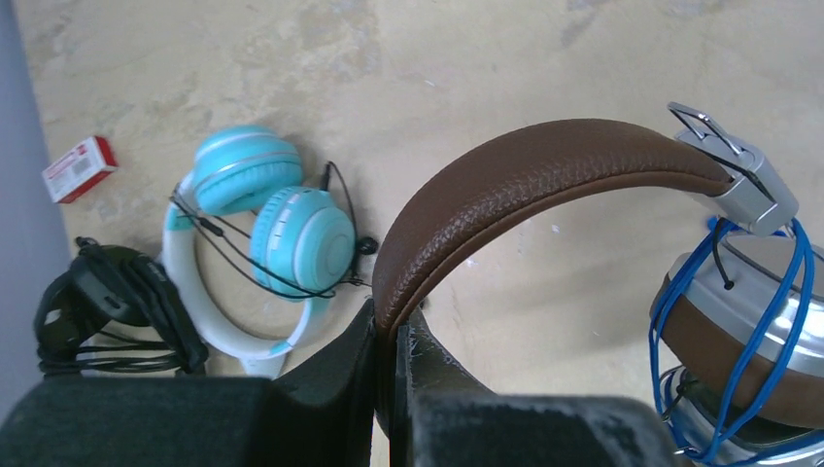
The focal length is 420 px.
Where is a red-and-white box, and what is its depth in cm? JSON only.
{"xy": [86, 164], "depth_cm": 42.0}
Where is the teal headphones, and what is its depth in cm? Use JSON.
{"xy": [244, 177], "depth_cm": 30.8}
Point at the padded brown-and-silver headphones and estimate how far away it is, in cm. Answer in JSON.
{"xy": [737, 399], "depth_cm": 15.0}
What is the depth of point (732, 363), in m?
0.148
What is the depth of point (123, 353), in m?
0.427
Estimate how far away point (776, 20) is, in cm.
28.6
